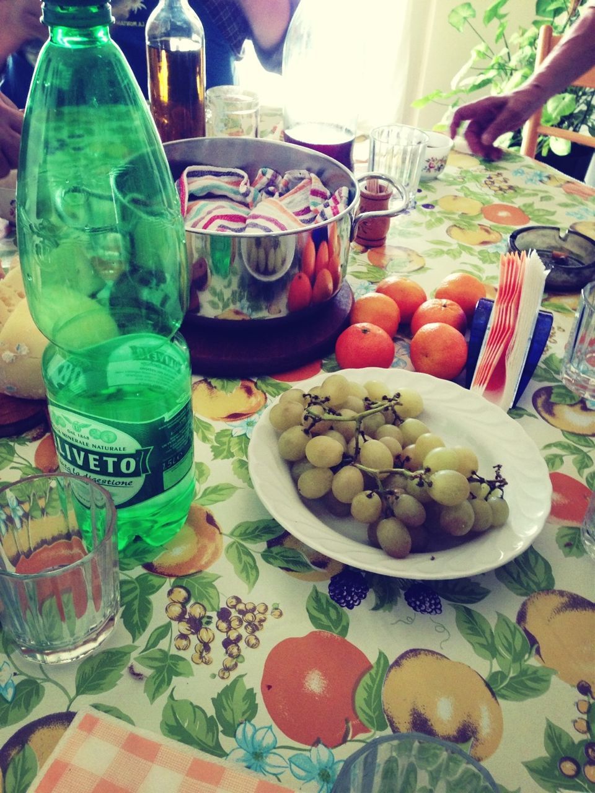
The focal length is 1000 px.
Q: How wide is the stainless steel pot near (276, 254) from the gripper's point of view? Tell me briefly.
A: Approximately 0.199 metres.
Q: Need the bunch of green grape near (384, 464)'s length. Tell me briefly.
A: 0.194 metres end to end.
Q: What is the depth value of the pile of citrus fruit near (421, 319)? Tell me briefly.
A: Estimated at 0.988 metres.
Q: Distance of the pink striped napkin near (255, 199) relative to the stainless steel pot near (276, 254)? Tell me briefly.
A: 0.175 metres or so.
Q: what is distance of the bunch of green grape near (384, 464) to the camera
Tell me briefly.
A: Approximately 0.756 metres.
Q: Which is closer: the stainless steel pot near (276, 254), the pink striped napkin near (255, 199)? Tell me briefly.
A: Looks like the stainless steel pot.
